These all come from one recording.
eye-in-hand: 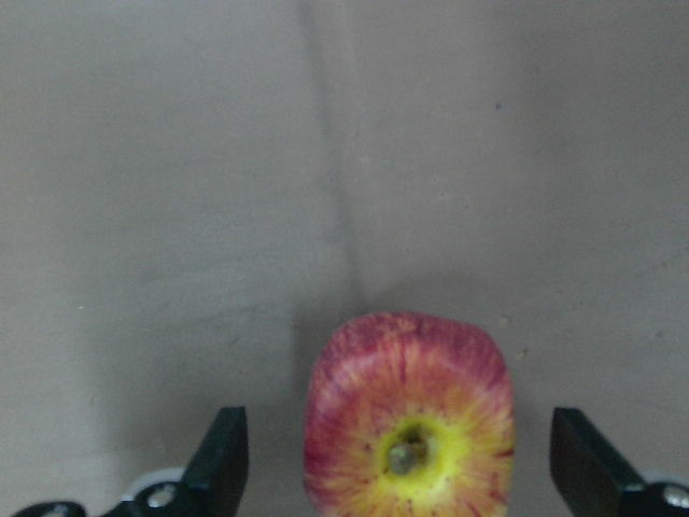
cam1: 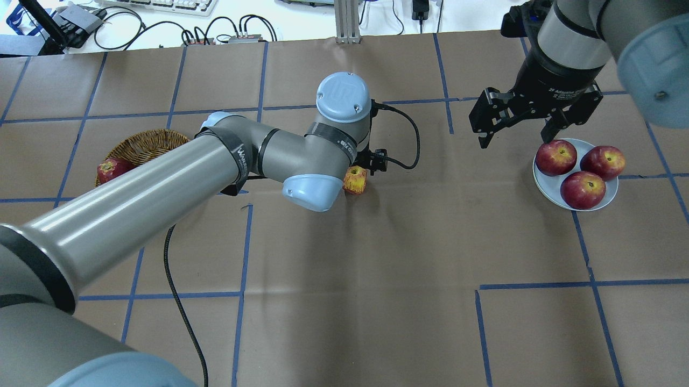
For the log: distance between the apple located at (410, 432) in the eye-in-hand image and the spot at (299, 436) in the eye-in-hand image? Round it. 8 cm
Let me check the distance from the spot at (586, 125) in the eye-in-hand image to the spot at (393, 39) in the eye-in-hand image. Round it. 7 cm
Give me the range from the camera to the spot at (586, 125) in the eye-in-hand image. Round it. 17 cm
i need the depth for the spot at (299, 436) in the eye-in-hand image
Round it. 19 cm
